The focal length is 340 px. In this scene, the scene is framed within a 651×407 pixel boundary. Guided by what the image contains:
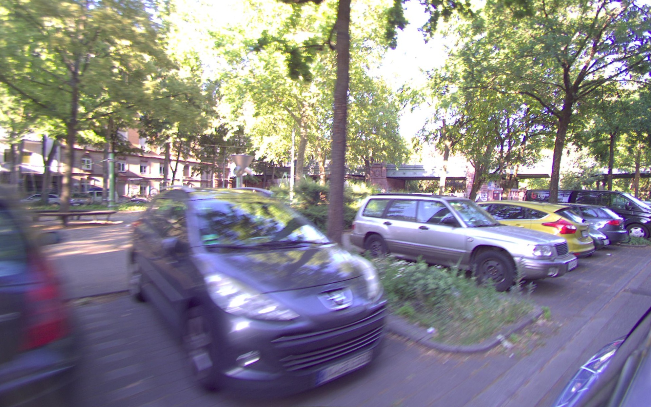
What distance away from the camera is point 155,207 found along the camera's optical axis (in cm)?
440

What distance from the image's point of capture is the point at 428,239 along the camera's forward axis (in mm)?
6475

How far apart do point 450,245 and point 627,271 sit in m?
4.23

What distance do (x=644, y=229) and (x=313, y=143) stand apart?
32268 millimetres

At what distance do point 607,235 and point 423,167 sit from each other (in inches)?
1785

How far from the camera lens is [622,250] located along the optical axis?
10112 mm

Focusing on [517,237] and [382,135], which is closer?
[517,237]

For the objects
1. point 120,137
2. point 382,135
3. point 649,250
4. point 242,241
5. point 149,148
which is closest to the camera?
point 242,241

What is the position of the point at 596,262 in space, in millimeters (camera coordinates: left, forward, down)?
(-6566, 8023, 1446)

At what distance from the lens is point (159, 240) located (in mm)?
3707

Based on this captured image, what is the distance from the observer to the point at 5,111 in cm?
1796

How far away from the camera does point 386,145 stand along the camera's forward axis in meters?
34.5

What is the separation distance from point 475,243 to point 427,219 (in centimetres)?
221

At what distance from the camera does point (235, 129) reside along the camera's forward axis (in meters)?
42.0

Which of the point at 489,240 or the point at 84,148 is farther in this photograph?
the point at 84,148

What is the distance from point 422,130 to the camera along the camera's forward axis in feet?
83.3

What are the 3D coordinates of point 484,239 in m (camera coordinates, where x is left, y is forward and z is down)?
(-2.76, 5.67, 0.64)

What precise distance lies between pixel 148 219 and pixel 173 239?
165 cm

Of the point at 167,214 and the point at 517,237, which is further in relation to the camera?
the point at 517,237

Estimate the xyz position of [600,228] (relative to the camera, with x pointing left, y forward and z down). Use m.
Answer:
(-7.84, 9.45, 0.77)

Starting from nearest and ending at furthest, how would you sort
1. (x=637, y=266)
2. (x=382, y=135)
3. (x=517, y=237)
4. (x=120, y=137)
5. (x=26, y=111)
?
(x=517, y=237), (x=637, y=266), (x=26, y=111), (x=382, y=135), (x=120, y=137)

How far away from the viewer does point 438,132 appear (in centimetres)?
2518

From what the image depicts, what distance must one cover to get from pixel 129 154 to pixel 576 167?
57.4m
